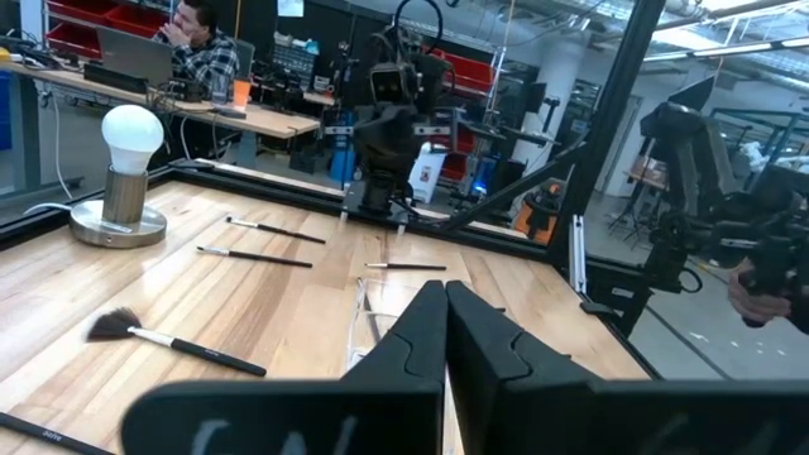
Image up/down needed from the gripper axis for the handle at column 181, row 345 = down
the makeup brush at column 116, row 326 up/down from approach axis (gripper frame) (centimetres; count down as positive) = +14.0
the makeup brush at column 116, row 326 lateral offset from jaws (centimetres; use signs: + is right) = -25.9
